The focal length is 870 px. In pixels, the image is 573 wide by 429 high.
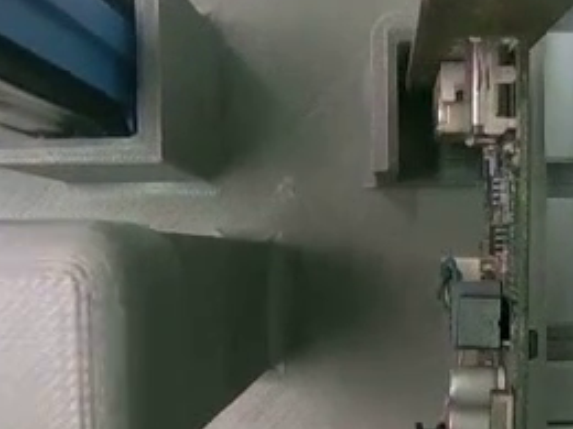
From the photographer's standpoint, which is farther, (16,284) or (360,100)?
(360,100)

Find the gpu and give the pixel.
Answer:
(512, 251)

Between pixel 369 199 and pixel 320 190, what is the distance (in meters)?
0.011

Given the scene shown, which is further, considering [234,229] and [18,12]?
[234,229]

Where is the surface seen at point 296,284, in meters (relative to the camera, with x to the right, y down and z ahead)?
(0.003, 0.017, 0.205)

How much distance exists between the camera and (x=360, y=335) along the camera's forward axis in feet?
0.664

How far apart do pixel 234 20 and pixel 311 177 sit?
0.132ft

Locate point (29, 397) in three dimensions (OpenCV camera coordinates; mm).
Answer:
(-19, 14, 66)

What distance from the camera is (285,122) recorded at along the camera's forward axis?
0.207 meters

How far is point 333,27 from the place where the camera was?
0.677 feet

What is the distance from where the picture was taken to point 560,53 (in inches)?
8.05

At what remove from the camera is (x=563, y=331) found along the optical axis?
20.2 cm

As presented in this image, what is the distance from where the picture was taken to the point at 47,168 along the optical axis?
18.3cm

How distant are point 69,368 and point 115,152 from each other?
0.360 ft

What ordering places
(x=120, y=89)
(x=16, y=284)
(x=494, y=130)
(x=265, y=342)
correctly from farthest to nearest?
1. (x=265, y=342)
2. (x=120, y=89)
3. (x=494, y=130)
4. (x=16, y=284)

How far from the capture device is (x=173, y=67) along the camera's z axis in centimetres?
17.8

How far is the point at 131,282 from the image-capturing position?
6.9 centimetres
